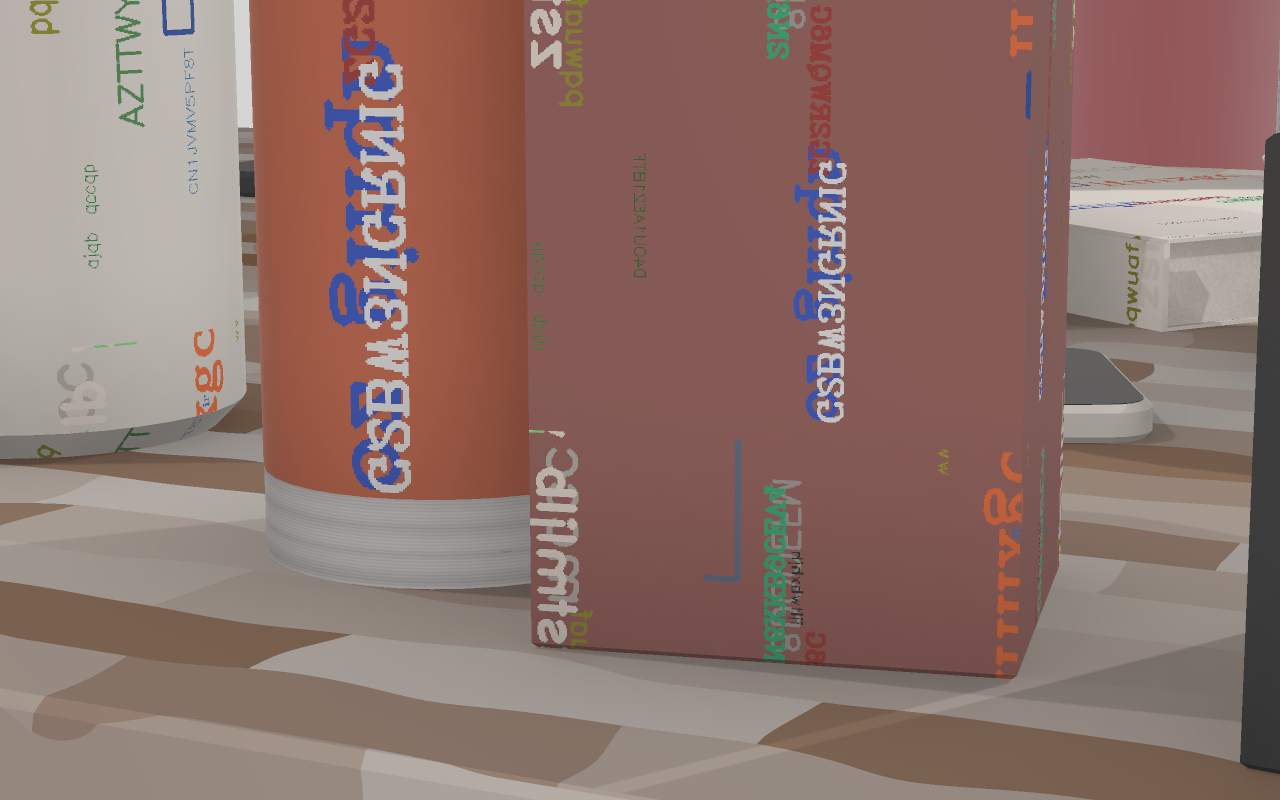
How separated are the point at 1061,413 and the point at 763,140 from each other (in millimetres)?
88

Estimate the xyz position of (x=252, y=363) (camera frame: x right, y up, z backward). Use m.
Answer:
(-0.095, 0.009, -0.638)

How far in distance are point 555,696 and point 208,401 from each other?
0.20 meters

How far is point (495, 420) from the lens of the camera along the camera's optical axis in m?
0.42

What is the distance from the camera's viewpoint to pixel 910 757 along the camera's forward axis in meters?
0.34

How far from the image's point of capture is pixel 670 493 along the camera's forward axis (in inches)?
15.02

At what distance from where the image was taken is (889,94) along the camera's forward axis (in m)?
0.36

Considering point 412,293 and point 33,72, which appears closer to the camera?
point 412,293

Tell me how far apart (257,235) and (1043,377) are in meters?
0.14

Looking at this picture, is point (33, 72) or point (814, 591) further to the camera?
point (33, 72)

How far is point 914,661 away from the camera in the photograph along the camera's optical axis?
377mm

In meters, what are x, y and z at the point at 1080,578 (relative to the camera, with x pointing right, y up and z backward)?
(0.073, -0.030, -0.431)

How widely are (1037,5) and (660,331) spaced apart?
0.232 feet

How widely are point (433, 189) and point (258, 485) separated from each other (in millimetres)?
111

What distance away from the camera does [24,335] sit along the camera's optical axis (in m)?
0.52

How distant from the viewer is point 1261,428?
1.072 ft

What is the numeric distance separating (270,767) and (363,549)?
0.08 meters

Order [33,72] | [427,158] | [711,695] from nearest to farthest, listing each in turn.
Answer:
[711,695] < [427,158] < [33,72]

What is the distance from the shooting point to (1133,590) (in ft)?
1.39

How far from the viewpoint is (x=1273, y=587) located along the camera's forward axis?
1.079 feet

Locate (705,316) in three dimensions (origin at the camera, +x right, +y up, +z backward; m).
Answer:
(0.009, 0.012, -0.375)

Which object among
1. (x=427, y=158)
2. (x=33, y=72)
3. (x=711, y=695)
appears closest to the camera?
(x=711, y=695)

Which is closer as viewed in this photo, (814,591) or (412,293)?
(814,591)
